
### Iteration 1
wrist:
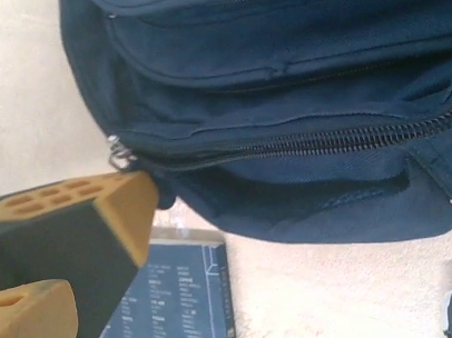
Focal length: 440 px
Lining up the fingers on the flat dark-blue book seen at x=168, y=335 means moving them 63 millimetres to the left and 171 millimetres down.
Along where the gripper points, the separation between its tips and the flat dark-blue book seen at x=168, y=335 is 132 millimetres.

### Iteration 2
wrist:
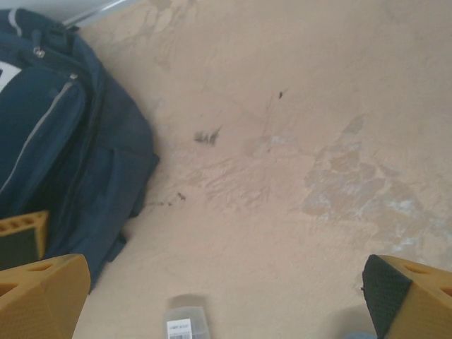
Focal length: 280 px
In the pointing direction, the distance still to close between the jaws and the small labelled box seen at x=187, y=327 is 93 millimetres.
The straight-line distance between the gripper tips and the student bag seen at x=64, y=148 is 275 millimetres.
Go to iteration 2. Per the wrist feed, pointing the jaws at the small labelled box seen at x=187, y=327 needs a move down.
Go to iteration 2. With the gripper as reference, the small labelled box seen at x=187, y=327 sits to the left.
